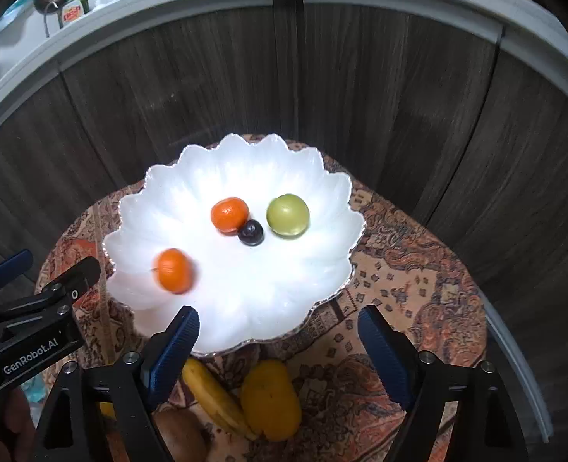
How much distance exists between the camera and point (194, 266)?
0.267 meters

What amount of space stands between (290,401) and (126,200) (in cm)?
28.9

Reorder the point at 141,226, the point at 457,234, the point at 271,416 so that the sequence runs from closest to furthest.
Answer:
the point at 271,416 < the point at 141,226 < the point at 457,234

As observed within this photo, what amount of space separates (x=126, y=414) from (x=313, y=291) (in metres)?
0.190

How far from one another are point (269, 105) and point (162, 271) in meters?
0.430

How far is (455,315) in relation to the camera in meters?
0.216

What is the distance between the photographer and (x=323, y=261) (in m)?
0.244

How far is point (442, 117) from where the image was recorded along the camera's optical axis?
23.0 cm

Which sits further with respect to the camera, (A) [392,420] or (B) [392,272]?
(B) [392,272]

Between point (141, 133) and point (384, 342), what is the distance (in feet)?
1.588

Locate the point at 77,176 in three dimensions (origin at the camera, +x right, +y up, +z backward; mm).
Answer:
(-408, 114, -332)

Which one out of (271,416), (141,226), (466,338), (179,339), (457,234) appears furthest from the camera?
(457,234)

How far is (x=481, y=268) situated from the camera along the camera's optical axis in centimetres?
26.4

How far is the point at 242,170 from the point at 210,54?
0.820ft

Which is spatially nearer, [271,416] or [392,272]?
[271,416]

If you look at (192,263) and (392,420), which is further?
(192,263)

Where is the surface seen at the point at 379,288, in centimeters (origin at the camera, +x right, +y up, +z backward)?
(10.6, -6.3, -24.4)

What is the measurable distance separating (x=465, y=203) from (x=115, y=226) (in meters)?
0.523

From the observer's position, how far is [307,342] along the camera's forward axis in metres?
0.217

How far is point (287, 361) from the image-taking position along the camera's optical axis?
0.676ft

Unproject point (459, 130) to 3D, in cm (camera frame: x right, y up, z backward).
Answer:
(21.7, 12.7, -21.8)

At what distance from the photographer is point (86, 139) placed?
0.303 m

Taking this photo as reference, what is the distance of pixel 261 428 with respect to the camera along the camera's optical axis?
142mm
